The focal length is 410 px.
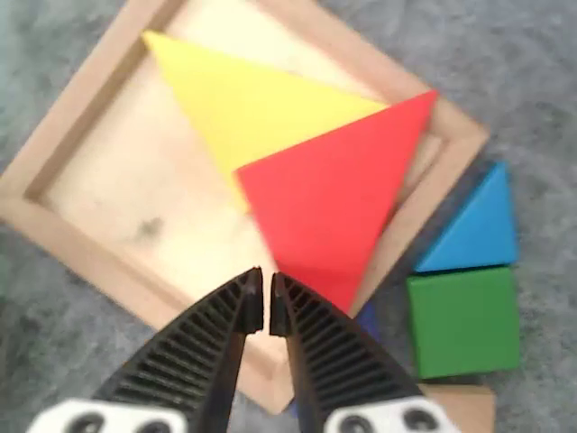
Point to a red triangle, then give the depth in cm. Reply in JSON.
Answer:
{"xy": [338, 199], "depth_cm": 13.5}

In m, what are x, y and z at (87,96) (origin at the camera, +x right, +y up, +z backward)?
(-0.068, 0.040, -0.142)

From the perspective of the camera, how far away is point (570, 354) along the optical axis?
0.496 feet

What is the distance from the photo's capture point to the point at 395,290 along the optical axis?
15.1 cm

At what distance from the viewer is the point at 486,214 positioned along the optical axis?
0.463 ft

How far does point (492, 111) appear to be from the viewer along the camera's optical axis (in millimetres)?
149

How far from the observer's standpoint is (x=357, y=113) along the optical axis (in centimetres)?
14.4

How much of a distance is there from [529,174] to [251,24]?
4.48 inches

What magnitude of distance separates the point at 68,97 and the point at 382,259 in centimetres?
12.3

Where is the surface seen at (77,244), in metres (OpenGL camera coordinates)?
(-0.073, -0.011, -0.145)

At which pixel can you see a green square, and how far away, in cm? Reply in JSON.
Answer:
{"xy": [462, 319], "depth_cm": 14.1}

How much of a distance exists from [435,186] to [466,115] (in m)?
0.030

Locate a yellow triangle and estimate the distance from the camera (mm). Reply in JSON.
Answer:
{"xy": [244, 100], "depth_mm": 146}

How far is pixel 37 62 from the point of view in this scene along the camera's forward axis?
14.9 centimetres

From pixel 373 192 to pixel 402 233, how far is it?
0.020 metres

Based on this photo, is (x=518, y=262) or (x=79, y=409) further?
(x=518, y=262)

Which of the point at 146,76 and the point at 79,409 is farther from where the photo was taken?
the point at 146,76

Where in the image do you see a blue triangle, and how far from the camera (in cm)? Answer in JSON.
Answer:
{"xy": [478, 230], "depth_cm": 14.1}

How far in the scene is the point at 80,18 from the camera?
0.148 meters

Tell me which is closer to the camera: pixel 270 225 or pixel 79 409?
pixel 79 409

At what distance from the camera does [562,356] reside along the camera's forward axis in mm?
151
